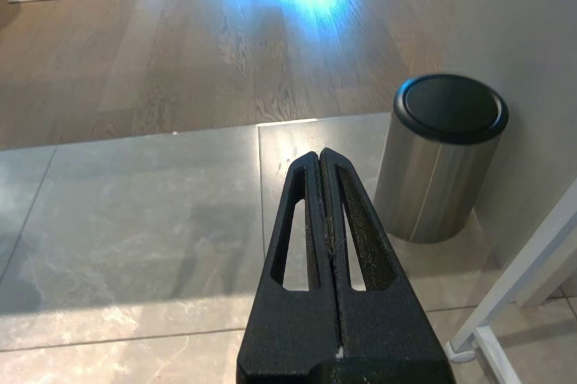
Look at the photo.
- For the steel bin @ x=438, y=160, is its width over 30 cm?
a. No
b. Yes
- a
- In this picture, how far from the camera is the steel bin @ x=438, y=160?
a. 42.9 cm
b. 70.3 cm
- b
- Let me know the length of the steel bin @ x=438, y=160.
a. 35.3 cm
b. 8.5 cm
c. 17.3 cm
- a
